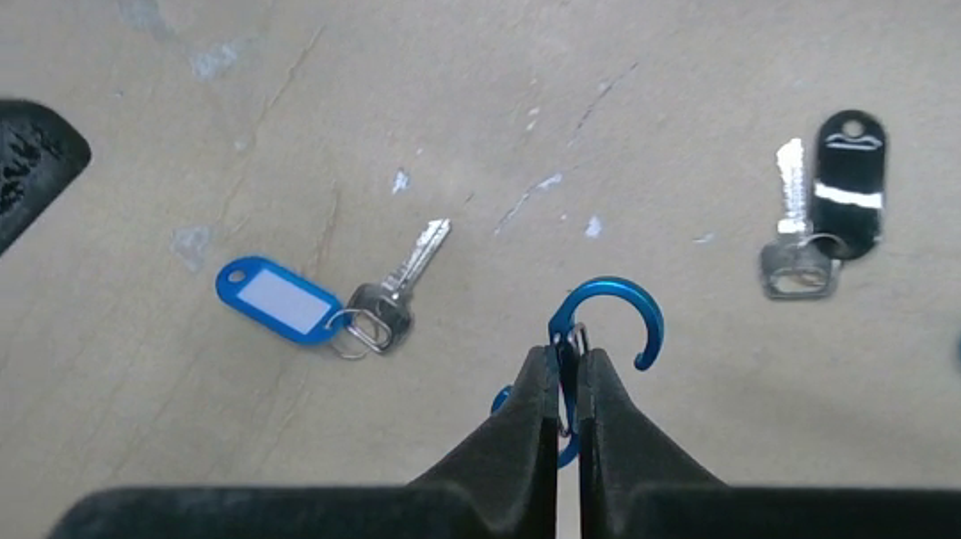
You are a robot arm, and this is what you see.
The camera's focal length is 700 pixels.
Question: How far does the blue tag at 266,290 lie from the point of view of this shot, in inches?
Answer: 9.7 inches.

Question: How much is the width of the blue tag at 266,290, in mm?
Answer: 21 millimeters.

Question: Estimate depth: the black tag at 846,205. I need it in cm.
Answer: 22.3 centimeters.

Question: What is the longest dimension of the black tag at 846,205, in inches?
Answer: 1.9 inches.

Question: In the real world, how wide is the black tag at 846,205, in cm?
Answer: 2.2 centimeters.

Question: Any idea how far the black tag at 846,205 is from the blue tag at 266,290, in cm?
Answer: 20.0 centimeters.

